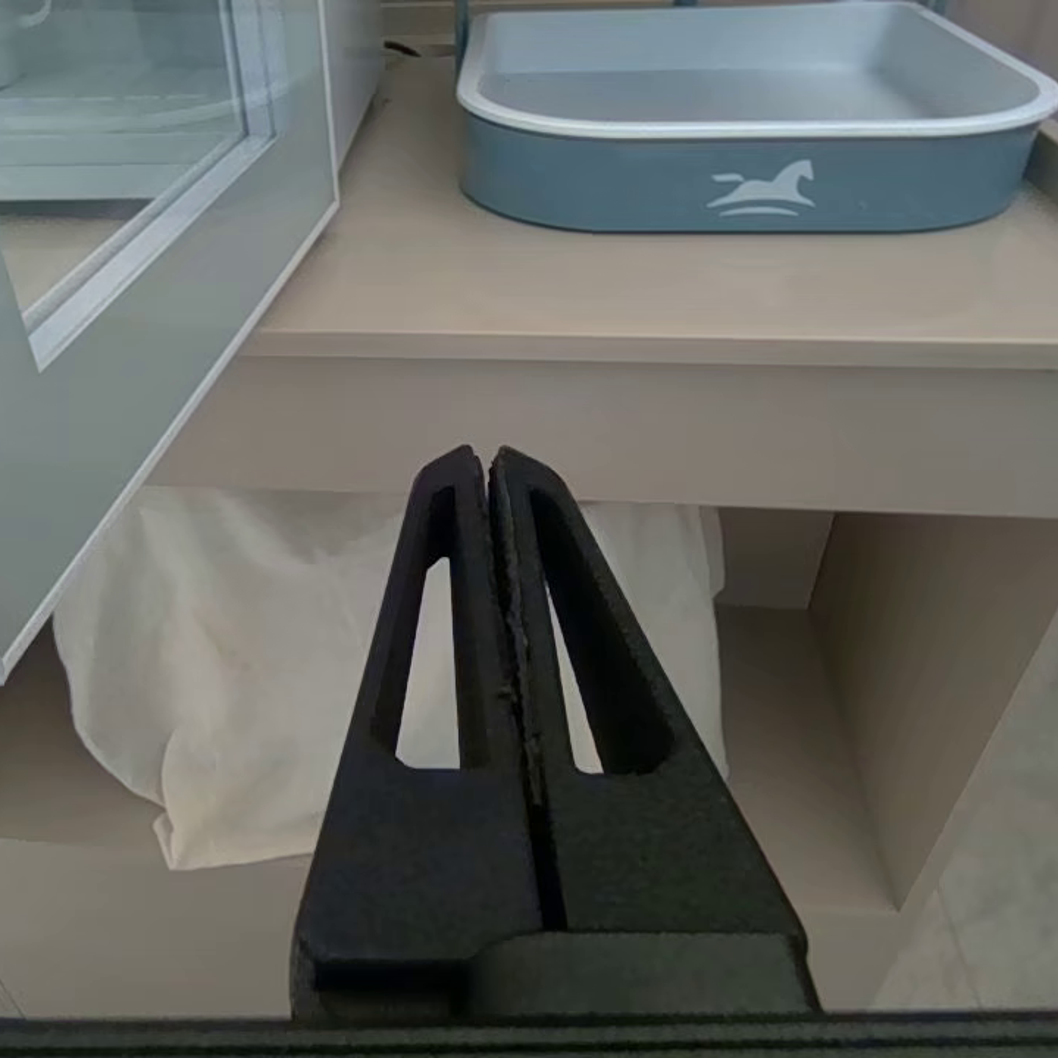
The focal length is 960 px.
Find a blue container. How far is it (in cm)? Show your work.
Position in the image: (811, 141)
Endpoints: (468, 116), (1049, 116)
Apparent span = 1049 - 468 = 581 px
True span ≈ 31.6 cm
Distance = focal length × true span / apparent span = 960 × 31.6 / 581 = 52.2 cm
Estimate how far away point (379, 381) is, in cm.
48.2
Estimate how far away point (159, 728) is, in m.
0.807
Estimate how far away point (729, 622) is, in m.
1.001
